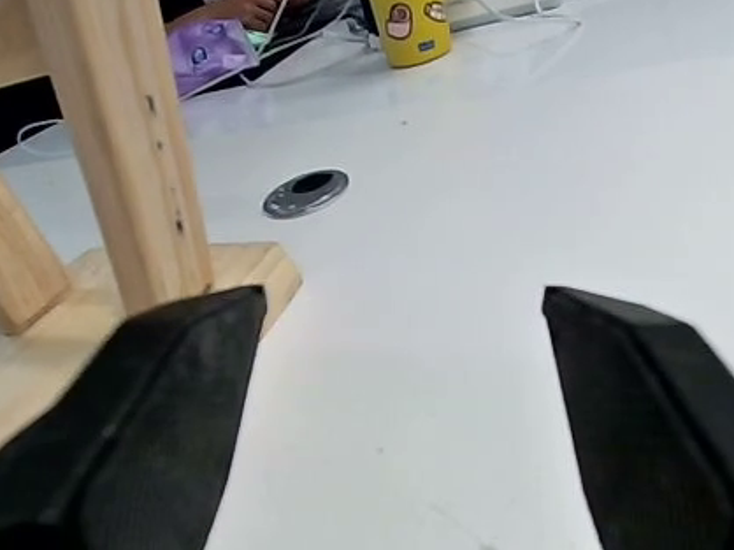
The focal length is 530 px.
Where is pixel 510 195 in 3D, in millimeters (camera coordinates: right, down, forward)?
(75, -41, 275)

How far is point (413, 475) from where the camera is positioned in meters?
0.157

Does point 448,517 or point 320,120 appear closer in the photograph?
point 448,517

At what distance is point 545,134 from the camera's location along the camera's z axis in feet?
1.056

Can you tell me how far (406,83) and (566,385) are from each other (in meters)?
0.450

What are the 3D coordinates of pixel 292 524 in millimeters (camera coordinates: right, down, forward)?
(-22, 74, 157)

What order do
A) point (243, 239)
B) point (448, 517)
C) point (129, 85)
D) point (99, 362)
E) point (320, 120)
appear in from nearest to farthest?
point (99, 362) < point (448, 517) < point (129, 85) < point (243, 239) < point (320, 120)

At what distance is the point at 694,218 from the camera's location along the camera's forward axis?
0.216 metres

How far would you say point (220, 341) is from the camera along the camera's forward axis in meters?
0.083

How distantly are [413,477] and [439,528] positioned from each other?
0.72 inches

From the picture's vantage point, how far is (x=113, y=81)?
0.179 m

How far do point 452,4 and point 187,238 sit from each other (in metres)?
0.485

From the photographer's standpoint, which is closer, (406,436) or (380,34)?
(406,436)

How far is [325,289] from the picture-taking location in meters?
0.255

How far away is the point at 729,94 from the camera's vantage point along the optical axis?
0.961 feet

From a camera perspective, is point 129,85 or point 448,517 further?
point 129,85

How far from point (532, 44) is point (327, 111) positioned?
7.58 inches

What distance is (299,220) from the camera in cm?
32.6

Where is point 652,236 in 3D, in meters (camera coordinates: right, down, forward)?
(0.117, -0.016, 0.215)

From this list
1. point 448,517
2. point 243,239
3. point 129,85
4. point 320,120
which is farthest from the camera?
point 320,120

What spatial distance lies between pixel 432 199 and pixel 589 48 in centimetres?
23.5

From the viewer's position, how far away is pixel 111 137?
182mm

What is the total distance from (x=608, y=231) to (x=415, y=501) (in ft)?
0.473
